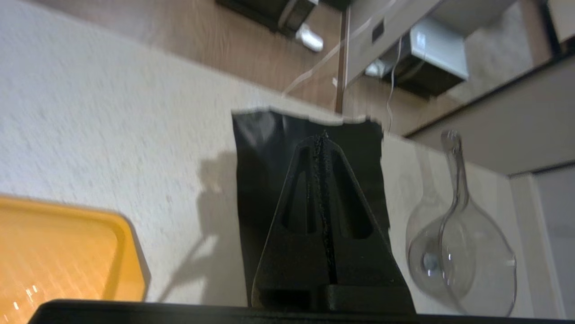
The camera sees the spot at (404, 230) at a depth of forty-six centimetres.
The camera sees the spot at (540, 208) at a depth of fifty-eight centimetres.
The camera sees the spot at (192, 270) at a depth of thirty-two centimetres.
The camera sees the spot at (97, 127) at a depth of thirty-three centimetres.
The camera sees the spot at (197, 276) at a depth of thirty-two centimetres.
